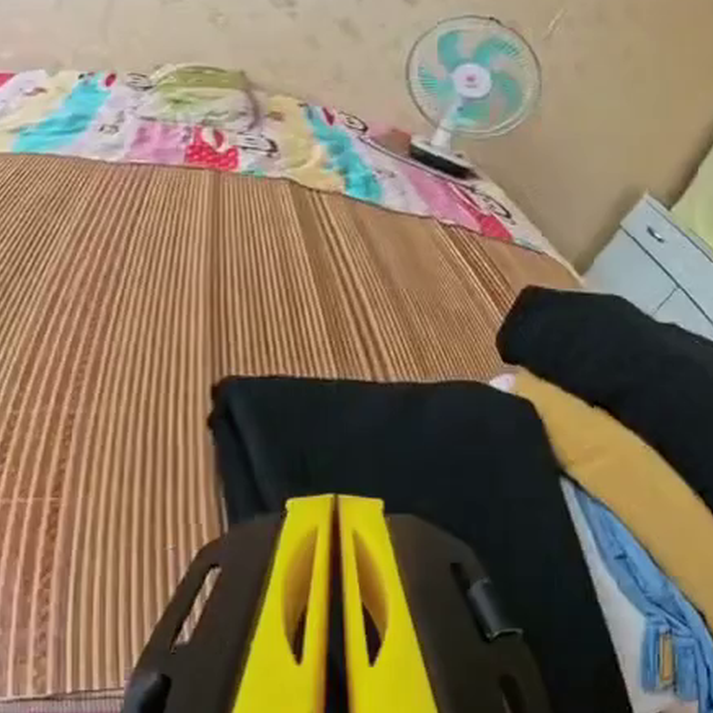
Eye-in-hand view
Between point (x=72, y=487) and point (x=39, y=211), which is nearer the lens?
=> point (x=72, y=487)
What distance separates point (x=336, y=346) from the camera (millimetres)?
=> approx. 517 mm
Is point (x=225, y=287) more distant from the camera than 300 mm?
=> yes
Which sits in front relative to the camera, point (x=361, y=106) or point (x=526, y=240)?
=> point (x=526, y=240)
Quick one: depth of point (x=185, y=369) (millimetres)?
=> approx. 408 mm
